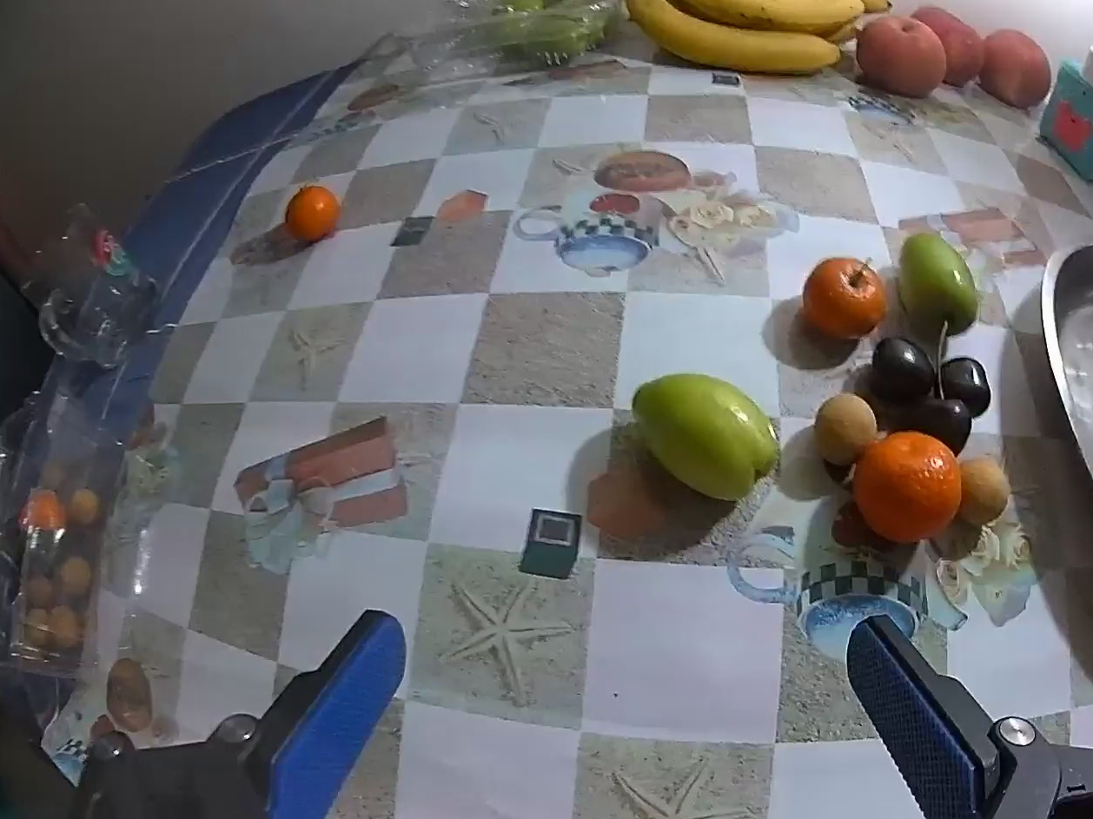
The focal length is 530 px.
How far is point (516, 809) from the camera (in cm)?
15.5
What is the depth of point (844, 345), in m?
0.218
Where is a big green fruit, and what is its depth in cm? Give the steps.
Pixel: (706, 432)
Edges: (655, 380), (755, 480)
Size in the image = sqrt((755 - 655)**2 + (480 - 380)**2) = 141 px
Real size ~ 4.8 cm
Depth = focal length * real size / size in the image = 530 * 4.8 / 141 = 18.0 cm
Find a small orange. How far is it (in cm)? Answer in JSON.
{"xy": [909, 472], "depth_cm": 15.9}
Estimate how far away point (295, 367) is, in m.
0.241
